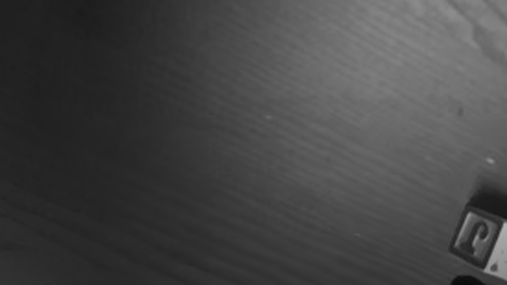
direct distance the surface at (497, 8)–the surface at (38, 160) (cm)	25.9
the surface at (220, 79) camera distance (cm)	28.7
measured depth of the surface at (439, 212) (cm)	35.2
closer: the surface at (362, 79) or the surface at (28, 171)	surface at (28, 171)
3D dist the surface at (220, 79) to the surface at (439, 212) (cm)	15.5
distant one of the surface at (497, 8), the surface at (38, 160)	surface at (497, 8)
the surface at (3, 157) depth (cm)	25.6
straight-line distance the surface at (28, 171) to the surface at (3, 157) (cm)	1.3
